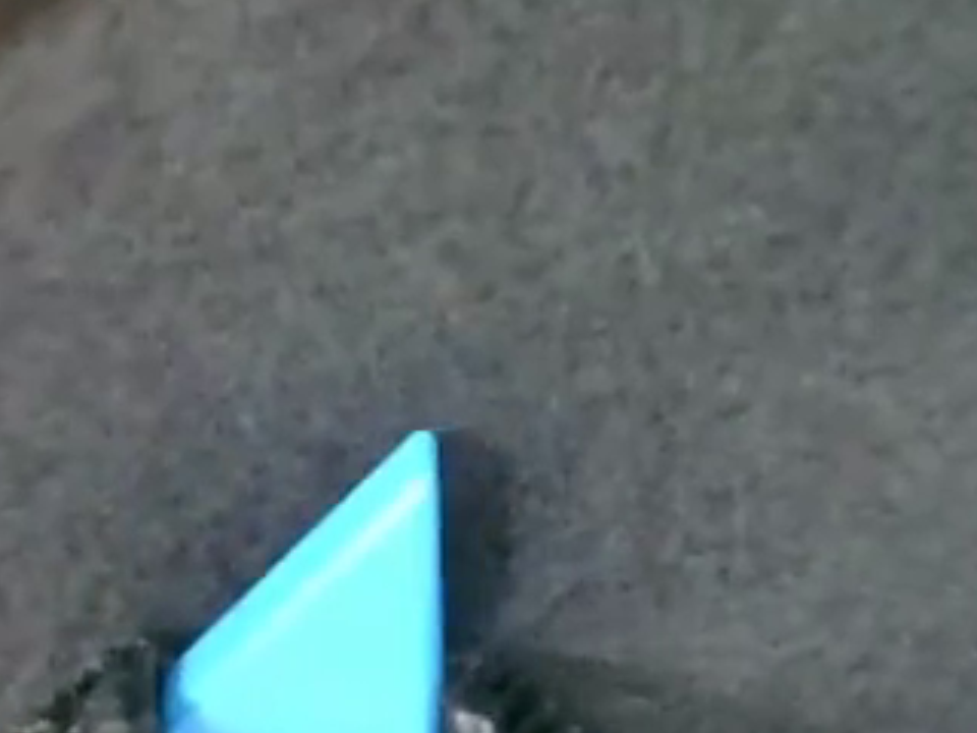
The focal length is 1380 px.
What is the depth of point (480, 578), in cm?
11.7
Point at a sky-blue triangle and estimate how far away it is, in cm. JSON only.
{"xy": [343, 697], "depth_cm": 11.3}
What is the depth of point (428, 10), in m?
0.096
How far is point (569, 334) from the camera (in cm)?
10.6
